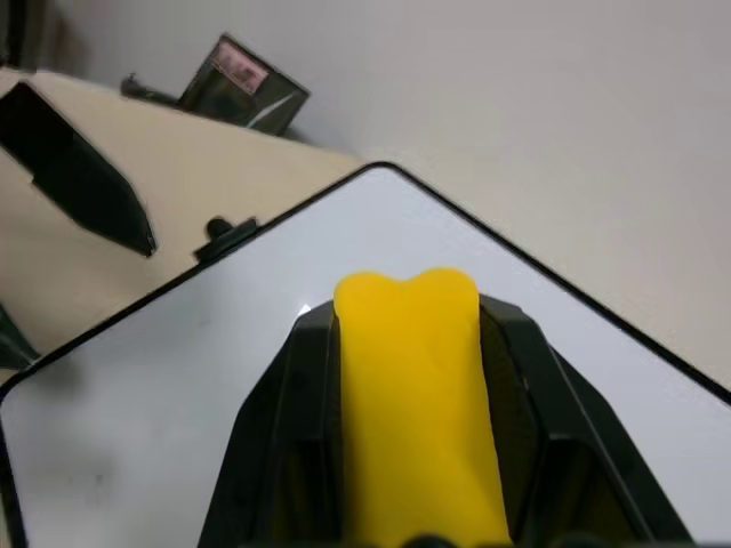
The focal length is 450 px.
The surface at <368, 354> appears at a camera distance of 9.0 cm.
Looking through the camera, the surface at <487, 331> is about 8.9 cm away.
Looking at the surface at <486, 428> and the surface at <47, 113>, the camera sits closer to the surface at <486, 428>.
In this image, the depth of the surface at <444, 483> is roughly 7.8 cm.
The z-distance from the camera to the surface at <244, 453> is 6.2 cm.
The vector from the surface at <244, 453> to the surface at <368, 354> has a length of 3.4 cm.
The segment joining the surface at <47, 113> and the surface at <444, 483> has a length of 19.5 cm.
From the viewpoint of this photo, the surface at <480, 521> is 7.5 cm away.
